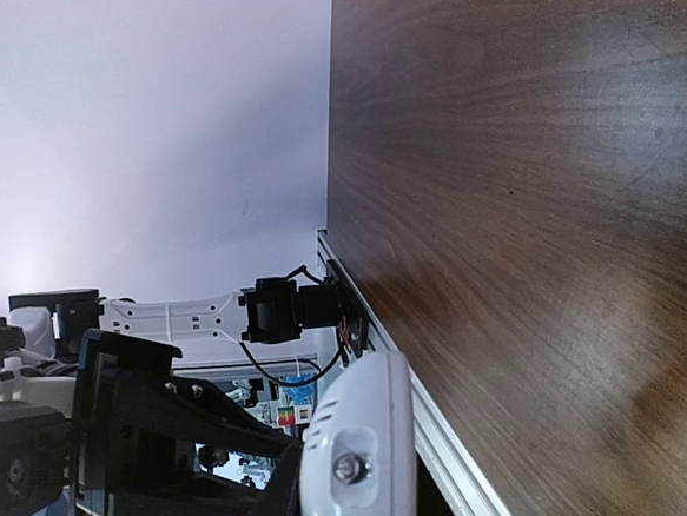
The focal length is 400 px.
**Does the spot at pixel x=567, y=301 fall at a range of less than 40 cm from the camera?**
Yes.

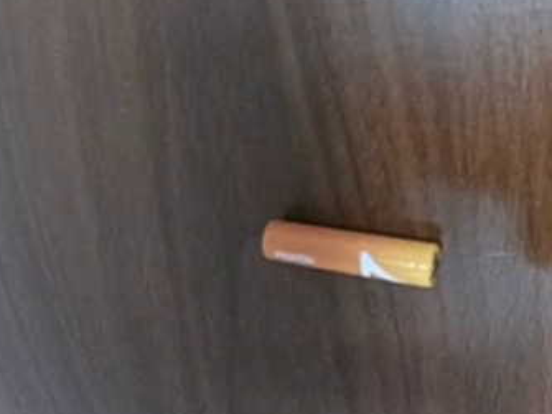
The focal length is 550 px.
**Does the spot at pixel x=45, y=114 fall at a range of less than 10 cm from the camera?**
No.

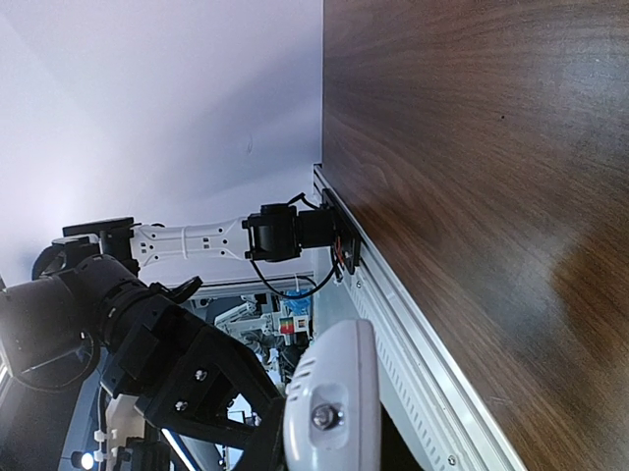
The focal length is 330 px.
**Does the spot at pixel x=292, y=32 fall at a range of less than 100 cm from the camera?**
Yes.

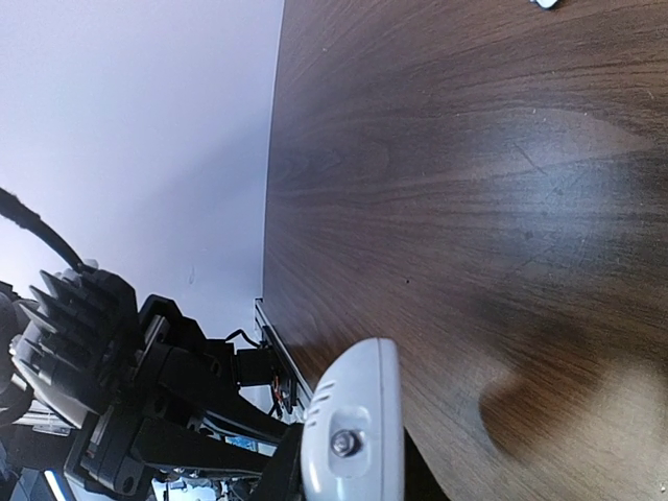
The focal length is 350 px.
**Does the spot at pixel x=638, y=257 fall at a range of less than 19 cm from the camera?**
Yes.

